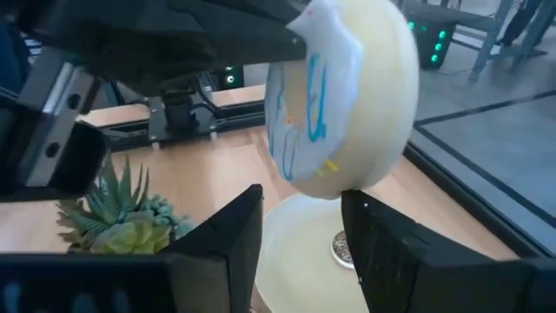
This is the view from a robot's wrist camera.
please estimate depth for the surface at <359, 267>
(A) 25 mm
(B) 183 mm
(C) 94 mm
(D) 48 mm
(C)
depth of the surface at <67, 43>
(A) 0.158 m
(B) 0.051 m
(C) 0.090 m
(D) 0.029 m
(C)
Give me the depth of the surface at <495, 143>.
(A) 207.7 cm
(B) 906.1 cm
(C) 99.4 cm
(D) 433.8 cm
(A)
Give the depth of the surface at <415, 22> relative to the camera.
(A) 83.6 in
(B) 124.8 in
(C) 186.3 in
(B)
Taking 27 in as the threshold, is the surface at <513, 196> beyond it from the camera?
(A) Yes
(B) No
(A)
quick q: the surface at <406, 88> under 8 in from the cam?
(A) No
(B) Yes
(B)
